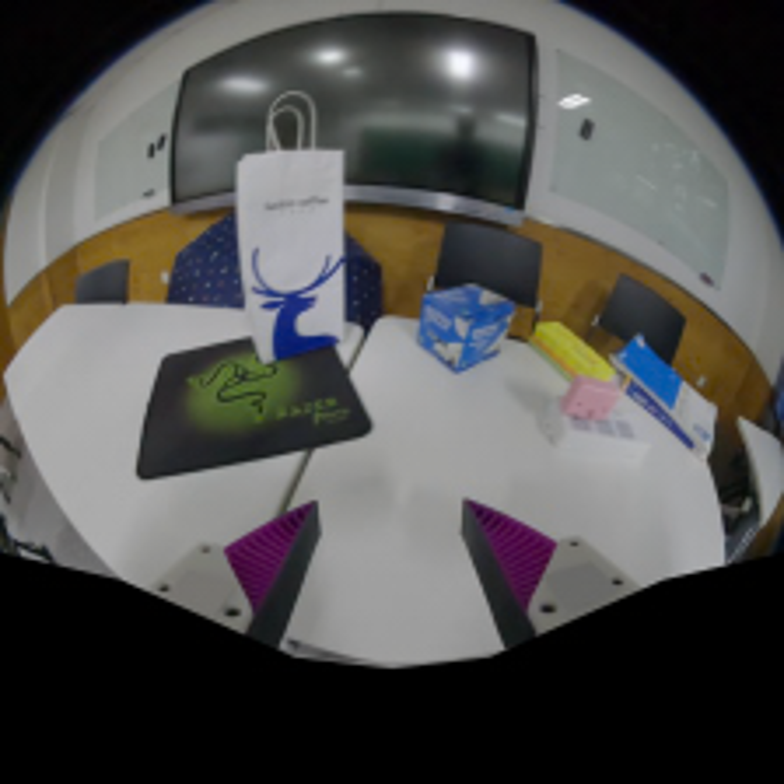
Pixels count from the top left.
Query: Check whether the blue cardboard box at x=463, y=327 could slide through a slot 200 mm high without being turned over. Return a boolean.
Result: True
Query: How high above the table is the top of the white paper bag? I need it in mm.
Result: 274 mm
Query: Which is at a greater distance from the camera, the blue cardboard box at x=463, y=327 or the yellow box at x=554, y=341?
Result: The yellow box
